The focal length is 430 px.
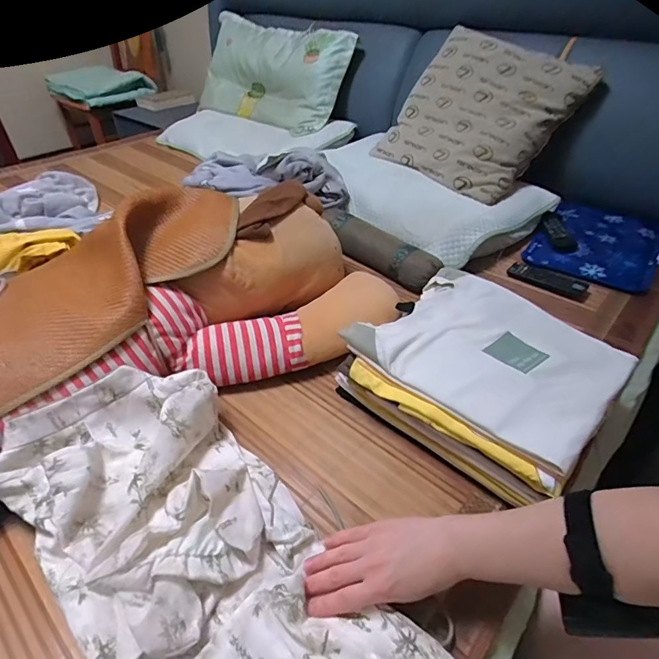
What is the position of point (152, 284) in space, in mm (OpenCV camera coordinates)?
(-274, -70, 669)

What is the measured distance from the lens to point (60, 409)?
0.55 metres

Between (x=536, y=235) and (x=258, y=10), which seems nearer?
(x=536, y=235)

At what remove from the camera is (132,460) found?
0.55 m

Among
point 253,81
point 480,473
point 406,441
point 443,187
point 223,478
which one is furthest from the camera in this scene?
point 253,81

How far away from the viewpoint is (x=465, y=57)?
3.880ft

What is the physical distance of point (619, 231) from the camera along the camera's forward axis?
1087mm

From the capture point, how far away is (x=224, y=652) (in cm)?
39.3

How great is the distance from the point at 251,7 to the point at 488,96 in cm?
128.6

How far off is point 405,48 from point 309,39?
36.2 cm

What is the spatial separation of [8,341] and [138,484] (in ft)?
0.95

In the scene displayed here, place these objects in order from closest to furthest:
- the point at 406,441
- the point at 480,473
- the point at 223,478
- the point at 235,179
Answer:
the point at 223,478
the point at 480,473
the point at 406,441
the point at 235,179

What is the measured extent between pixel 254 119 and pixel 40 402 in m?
1.46

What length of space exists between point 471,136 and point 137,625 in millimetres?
1190

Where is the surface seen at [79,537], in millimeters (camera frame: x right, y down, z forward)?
(-277, 230, 478)

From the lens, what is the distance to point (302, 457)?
1.912 ft

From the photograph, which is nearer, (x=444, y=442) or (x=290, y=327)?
(x=444, y=442)

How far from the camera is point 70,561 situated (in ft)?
1.50

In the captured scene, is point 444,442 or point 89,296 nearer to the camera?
point 444,442

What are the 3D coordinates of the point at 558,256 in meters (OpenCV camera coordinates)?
(0.531, -0.170, 1.000)

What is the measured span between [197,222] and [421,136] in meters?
0.76

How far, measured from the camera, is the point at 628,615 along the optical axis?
1.113 feet

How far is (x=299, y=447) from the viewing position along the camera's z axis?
23.49 inches
